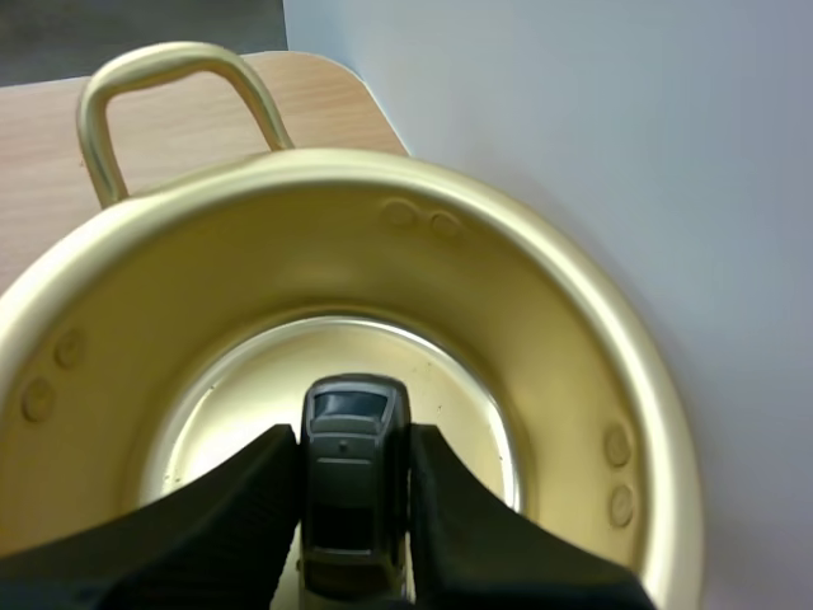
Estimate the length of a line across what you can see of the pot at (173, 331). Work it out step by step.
Real span ≈ 15.6 cm
Edge pixels: (8, 290), (652, 344)
Span in the image = √((652 − 8)² + (344 − 290)²) = 646 px
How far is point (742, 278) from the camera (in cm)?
11.2
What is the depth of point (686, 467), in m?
0.104
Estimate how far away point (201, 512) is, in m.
0.071
